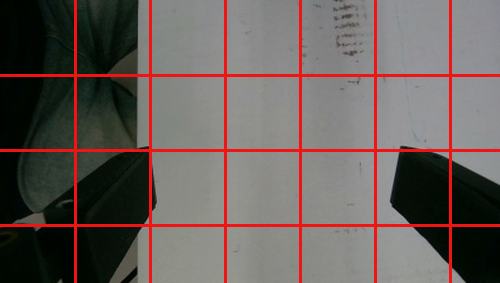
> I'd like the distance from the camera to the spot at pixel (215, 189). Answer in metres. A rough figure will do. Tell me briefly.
Roughly 0.27 meters from the viewpoint.
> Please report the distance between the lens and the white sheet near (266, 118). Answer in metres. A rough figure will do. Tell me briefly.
Maybe 0.28 meters.
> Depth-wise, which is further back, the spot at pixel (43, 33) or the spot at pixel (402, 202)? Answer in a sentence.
The spot at pixel (43, 33) sits farther back.
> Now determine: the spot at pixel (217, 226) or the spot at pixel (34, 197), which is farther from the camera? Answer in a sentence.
I think the spot at pixel (34, 197).
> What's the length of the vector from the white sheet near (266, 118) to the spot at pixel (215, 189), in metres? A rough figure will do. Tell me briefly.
Just about 0.09 meters.
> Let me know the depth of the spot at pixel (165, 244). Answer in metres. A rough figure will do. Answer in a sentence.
The depth is 0.26 meters.
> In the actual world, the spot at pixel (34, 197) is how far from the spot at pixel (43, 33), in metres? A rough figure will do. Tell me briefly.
approx 0.23 meters
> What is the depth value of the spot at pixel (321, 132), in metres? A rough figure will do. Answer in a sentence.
Its depth is about 0.28 meters.
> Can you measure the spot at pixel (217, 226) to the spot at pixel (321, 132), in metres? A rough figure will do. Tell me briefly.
About 0.15 meters.
